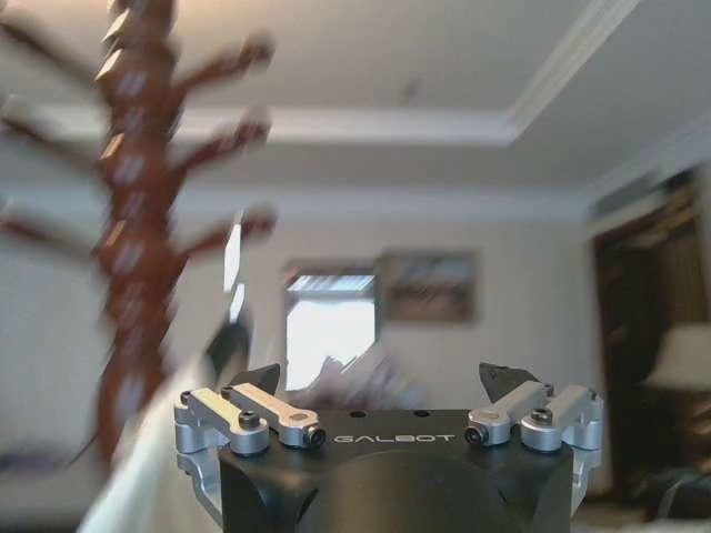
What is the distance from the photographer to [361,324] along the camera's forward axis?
137.32 inches

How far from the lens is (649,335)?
3397 mm

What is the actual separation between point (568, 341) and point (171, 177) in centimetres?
374.2

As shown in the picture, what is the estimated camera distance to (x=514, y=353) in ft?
11.668

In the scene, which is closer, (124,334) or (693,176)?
(124,334)

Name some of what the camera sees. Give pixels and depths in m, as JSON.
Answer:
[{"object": "stand", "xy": [134, 222], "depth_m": 0.440}]

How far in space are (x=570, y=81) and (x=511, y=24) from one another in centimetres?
45.1

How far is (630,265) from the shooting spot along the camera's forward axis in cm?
351.1

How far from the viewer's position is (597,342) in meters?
3.574

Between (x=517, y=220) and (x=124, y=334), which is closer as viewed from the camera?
(x=124, y=334)

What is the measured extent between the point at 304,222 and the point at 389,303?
97.0 centimetres

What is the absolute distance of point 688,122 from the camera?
2.574 meters

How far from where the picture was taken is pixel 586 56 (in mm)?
1960

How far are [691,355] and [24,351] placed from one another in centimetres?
446.6

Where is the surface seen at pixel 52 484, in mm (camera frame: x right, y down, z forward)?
(-1893, 1318, 2700)

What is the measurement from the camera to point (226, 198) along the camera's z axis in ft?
12.007

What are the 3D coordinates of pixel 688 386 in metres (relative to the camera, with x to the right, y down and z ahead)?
(1.666, 0.574, 2.182)

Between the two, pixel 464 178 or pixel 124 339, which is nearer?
pixel 124 339
